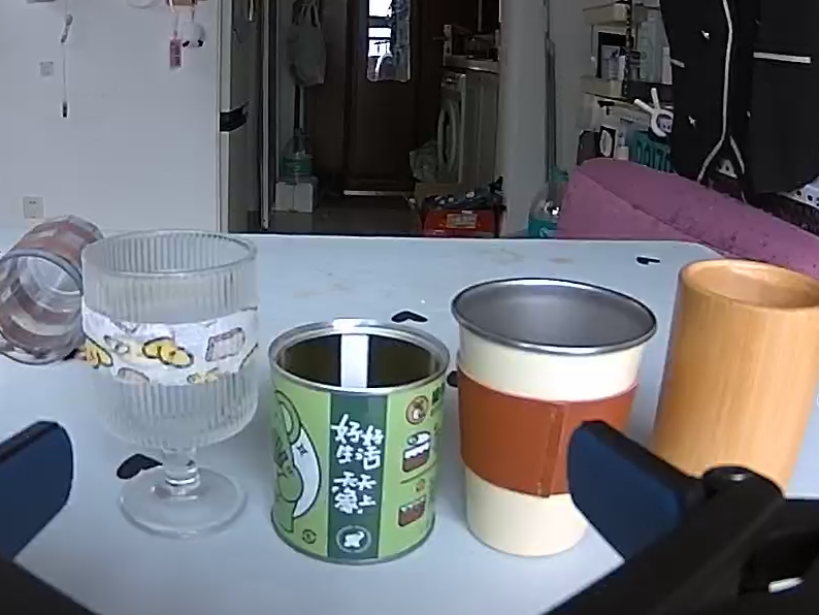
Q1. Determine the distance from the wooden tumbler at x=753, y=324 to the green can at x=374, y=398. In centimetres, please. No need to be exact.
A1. 14 cm

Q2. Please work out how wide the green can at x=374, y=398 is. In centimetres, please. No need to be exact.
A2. 6 cm

